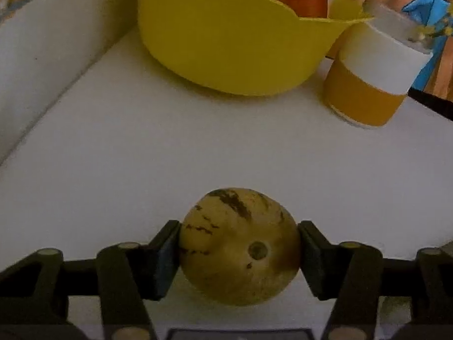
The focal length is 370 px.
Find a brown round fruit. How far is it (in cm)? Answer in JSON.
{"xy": [240, 241], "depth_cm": 12.3}
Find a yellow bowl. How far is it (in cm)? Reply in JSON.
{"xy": [234, 41], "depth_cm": 24.4}
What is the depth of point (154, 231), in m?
0.184
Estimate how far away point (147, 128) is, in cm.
24.5
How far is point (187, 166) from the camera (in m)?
0.229
